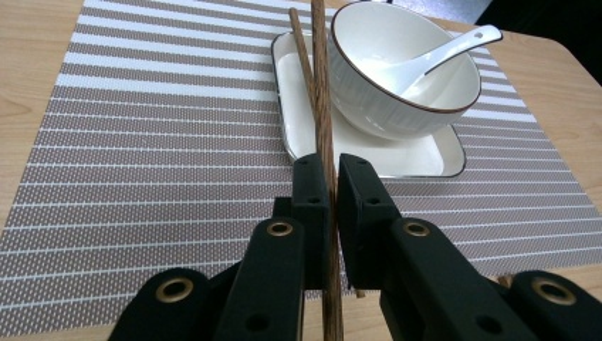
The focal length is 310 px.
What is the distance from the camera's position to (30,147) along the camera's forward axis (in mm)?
179

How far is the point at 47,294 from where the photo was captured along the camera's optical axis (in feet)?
0.47

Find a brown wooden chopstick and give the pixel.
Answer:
(318, 78)

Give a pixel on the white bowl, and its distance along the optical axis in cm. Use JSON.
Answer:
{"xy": [376, 105], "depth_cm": 19.2}

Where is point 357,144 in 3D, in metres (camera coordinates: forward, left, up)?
(0.244, -0.046, 0.020)

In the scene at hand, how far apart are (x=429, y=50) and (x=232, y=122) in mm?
172

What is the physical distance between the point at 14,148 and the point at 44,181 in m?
0.03

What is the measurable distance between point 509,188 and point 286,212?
26.0 centimetres

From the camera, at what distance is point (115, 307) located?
0.15 metres

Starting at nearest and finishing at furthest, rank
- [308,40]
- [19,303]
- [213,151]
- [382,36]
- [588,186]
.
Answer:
1. [19,303]
2. [213,151]
3. [382,36]
4. [308,40]
5. [588,186]

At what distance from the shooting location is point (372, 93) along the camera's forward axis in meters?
0.19

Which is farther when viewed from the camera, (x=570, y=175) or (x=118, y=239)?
(x=570, y=175)

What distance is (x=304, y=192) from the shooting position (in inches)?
3.31

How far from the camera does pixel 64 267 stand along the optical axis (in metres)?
0.15

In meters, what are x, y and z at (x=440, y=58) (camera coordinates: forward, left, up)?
(0.235, -0.109, 0.085)

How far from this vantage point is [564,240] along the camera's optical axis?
0.25 m

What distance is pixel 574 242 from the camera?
9.98 inches

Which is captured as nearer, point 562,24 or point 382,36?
point 382,36

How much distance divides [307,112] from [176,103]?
9.9 cm
